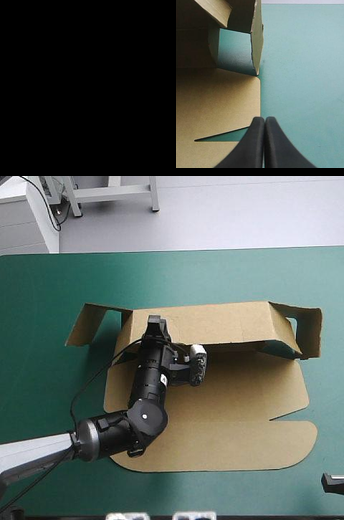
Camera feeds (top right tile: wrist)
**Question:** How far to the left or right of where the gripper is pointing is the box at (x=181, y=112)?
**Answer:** Left by 13.7 centimeters.

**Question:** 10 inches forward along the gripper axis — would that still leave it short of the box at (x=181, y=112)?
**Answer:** No.

